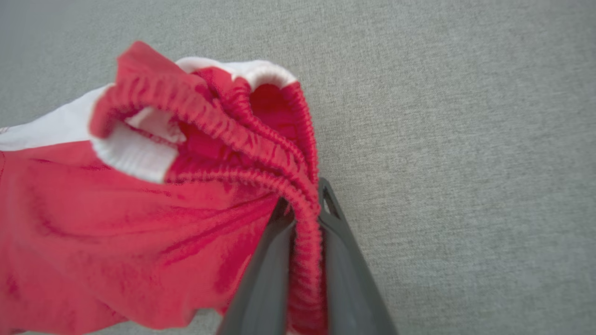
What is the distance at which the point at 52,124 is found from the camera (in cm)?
17.0

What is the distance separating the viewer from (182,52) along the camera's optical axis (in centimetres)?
17.9

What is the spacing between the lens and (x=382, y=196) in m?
0.124

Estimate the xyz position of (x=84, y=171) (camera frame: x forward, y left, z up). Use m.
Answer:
(0.145, 0.139, -0.004)

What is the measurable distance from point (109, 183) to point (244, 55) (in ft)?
0.397

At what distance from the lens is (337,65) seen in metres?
0.149

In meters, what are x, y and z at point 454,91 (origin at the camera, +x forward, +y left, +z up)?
(0.130, -0.090, 0.043)

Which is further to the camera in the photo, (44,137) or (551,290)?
(44,137)

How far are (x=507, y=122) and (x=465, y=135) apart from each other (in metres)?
0.023

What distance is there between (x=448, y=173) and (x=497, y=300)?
0.064m

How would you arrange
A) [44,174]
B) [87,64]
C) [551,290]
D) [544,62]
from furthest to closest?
[87,64]
[44,174]
[544,62]
[551,290]

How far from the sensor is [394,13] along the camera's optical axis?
15.2 cm

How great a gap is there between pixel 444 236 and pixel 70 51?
35.0 centimetres

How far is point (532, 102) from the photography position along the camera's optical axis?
4.74 inches

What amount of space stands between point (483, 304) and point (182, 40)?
0.258 m

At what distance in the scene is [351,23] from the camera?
156 millimetres

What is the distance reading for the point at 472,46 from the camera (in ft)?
0.444

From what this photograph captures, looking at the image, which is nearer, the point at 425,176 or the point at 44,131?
the point at 425,176

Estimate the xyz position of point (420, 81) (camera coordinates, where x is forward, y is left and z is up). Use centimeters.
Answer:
(13.6, -7.3, 5.0)

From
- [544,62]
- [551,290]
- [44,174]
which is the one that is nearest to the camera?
[551,290]

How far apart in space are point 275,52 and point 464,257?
0.166m

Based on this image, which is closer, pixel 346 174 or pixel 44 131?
pixel 346 174

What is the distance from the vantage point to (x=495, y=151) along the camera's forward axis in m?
0.118
